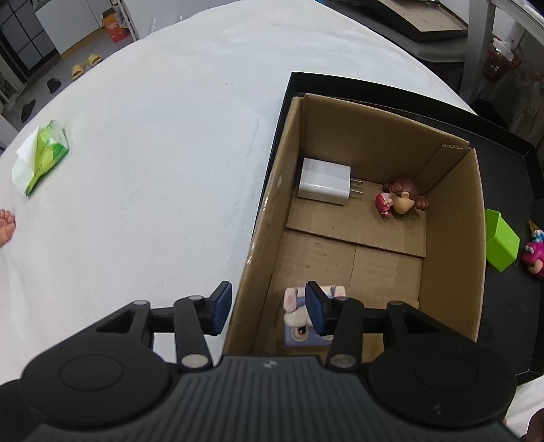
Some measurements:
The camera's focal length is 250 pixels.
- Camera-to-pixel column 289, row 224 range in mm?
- 225mm
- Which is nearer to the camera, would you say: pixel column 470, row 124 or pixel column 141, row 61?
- pixel column 470, row 124
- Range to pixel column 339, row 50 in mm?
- 332mm
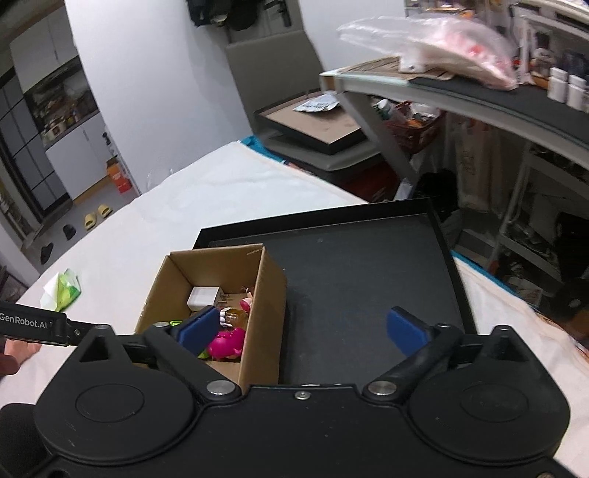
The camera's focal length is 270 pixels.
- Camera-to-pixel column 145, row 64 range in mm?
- 1150mm
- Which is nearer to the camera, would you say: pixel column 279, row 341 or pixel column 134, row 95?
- pixel column 279, row 341
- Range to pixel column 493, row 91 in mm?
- 266mm
